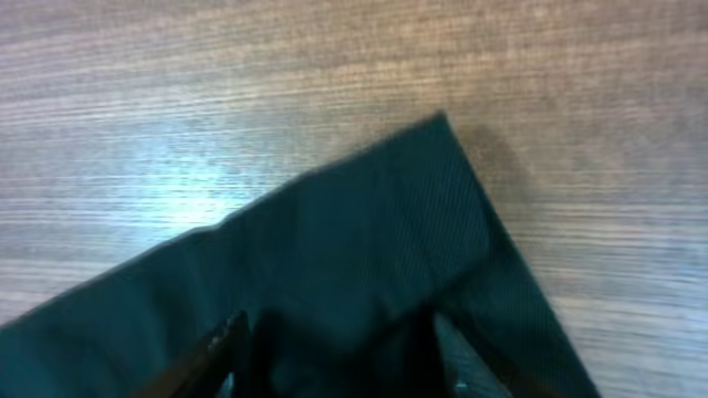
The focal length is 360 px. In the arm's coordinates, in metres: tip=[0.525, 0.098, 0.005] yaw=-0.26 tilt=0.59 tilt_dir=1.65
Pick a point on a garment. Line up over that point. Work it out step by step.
Garment: pixel (372, 242)
Going straight down, the gripper lands at: (359, 318)
Offset right in the picture ≈ 0.003 m
Offset up in the picture ≈ 0.023 m
Picture right, in the arm's axes = (cos(yaw), sin(yaw)) = (cos(-0.26), sin(-0.26)) = (0.966, -0.257)
Picture up, in the arm's axes = (-sin(yaw), cos(yaw)) = (0.257, 0.966)
Move = offset right × picture right + offset up × picture up = 0.003 × (0.966, -0.257) + 0.023 × (0.257, 0.966) = (0.009, 0.021) m
Goal = tip + move = (0.525, 0.098) + (0.009, 0.021) = (0.534, 0.119) m
Length of the move = √(0.009² + 0.021²) = 0.023 m
Already lined up (within 0.02 m)? 0.023 ≥ 0.02, so no
